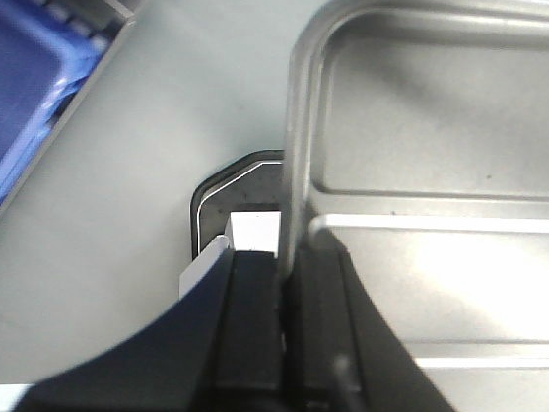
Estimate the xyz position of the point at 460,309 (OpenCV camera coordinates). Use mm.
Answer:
(58, 32, 155)

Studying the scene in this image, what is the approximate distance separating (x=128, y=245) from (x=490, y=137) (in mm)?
957

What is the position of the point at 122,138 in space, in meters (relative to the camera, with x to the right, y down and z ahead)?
(-0.298, -0.133, 0.956)

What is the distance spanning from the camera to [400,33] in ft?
0.39

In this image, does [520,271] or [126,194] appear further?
[126,194]

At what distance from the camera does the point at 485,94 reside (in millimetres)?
134

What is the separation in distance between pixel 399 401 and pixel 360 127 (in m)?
0.08

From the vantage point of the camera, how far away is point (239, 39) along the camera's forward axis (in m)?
0.93

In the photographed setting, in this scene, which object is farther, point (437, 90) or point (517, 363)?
point (517, 363)

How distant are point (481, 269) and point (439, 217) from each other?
2.3cm

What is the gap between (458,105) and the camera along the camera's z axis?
0.443 ft

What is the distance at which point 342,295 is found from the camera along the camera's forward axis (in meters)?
0.10

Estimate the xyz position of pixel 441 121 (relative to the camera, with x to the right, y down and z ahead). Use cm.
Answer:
(4.7, -2.4, 13.6)

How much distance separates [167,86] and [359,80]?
2.844ft

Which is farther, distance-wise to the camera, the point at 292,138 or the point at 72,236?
the point at 72,236

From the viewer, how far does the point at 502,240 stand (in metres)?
0.15

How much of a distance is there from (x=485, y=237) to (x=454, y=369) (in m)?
0.05

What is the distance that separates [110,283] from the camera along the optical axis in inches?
40.99

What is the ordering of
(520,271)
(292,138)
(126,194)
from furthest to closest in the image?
(126,194), (520,271), (292,138)

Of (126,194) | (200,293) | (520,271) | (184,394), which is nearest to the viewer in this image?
(184,394)

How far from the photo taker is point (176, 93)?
3.094 ft

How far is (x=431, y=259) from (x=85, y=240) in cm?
95.9

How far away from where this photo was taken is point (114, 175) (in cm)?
97.0
